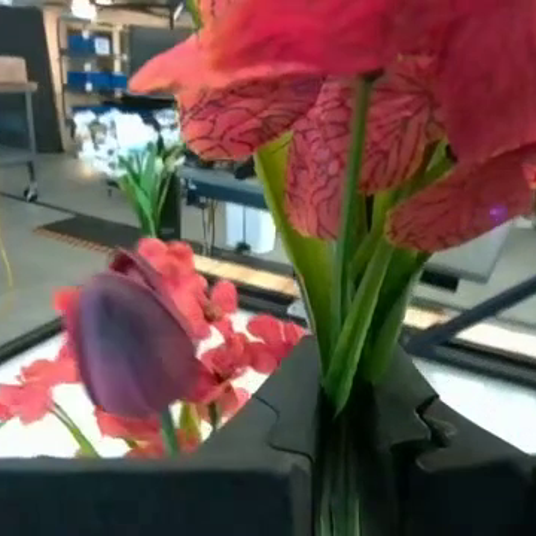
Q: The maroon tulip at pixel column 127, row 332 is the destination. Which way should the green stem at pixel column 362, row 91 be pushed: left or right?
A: left
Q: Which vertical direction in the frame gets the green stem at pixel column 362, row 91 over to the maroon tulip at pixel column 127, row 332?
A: down
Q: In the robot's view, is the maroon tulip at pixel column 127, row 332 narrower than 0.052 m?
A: yep
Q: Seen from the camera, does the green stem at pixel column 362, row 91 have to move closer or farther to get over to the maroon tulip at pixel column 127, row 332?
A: farther
